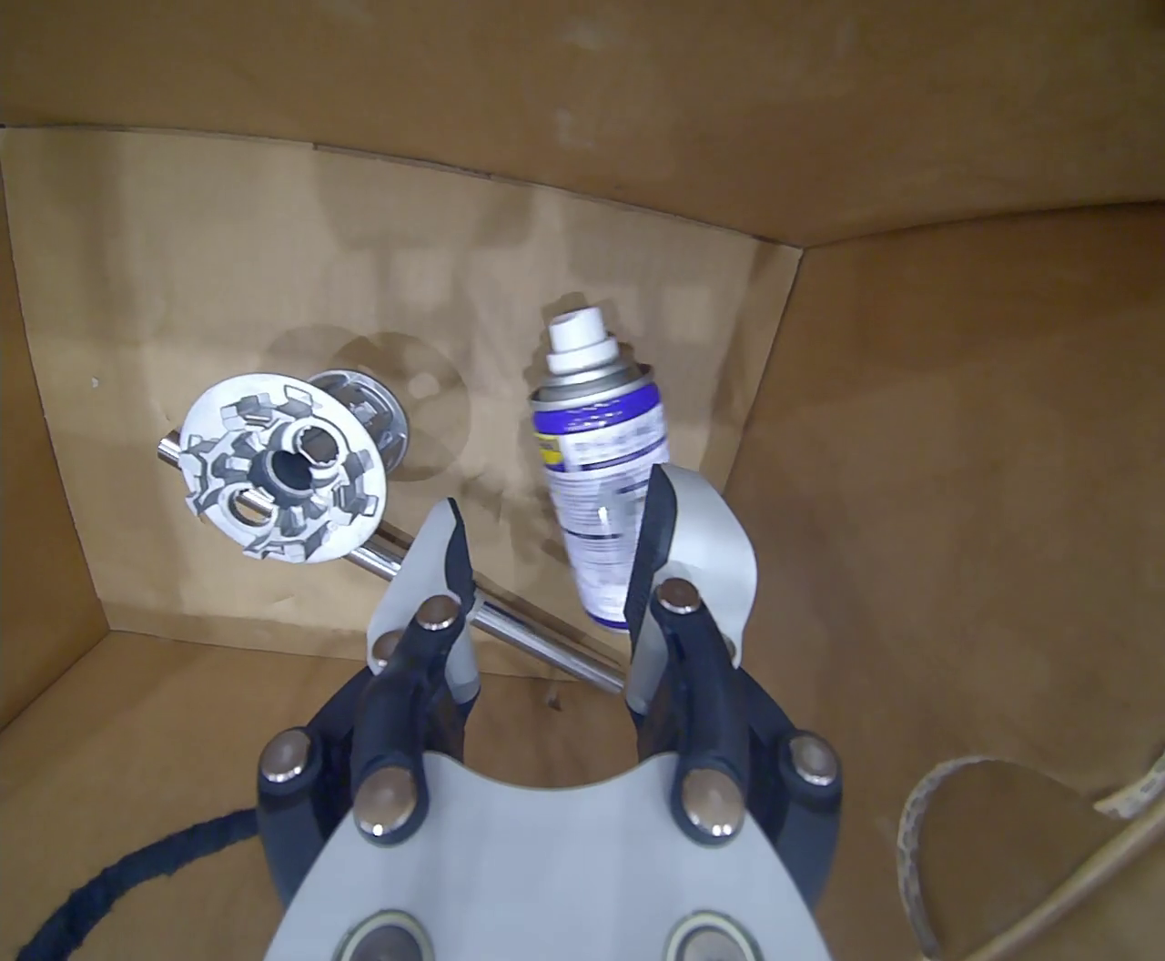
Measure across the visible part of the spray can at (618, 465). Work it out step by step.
Real span: about 4.4 cm
Edges: (547, 483), (669, 454)
Span in the image = sqrt((669 - 547)^2 + (483 - 454)^2) = 125 px
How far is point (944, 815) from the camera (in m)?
0.090
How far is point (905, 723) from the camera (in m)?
0.103
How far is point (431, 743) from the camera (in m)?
0.070
